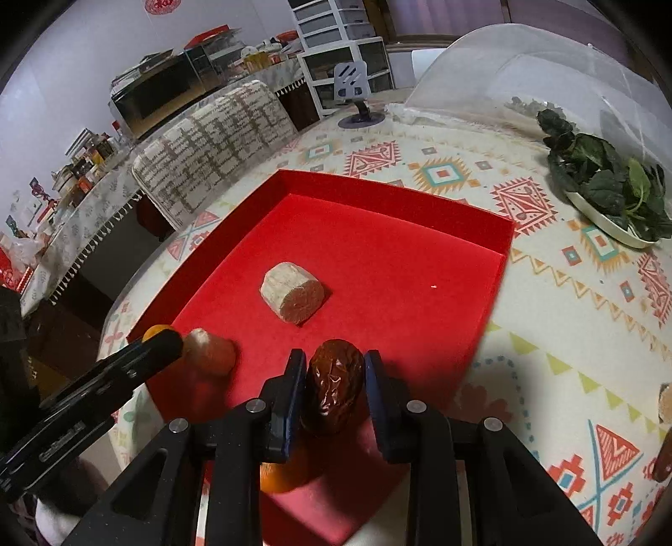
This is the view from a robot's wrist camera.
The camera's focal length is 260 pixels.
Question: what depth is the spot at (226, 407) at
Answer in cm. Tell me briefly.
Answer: Looks like 15.6 cm.

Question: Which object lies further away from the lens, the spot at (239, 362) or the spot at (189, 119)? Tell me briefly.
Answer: The farther one is the spot at (189, 119).

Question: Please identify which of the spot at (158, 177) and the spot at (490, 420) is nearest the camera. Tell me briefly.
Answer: I'd say the spot at (490, 420).

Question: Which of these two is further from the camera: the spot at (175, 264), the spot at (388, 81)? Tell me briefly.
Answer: That's the spot at (388, 81).

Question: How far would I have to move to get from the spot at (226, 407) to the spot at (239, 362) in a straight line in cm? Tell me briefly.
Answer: I'd say 3.5 cm.

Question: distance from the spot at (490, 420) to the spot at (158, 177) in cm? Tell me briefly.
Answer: I get 61.0 cm.

